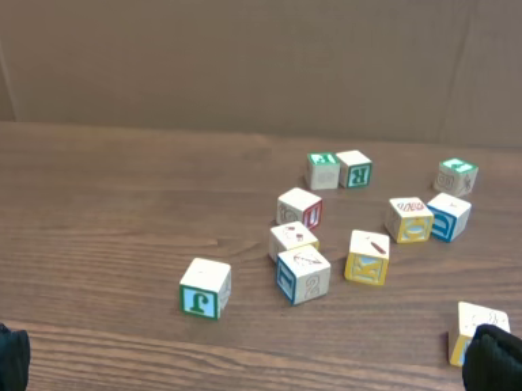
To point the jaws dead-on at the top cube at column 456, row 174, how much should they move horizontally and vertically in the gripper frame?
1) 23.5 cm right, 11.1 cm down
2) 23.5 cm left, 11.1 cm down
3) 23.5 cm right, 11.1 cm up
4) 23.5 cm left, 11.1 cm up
1
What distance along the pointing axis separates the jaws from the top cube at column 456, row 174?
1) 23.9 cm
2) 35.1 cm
2
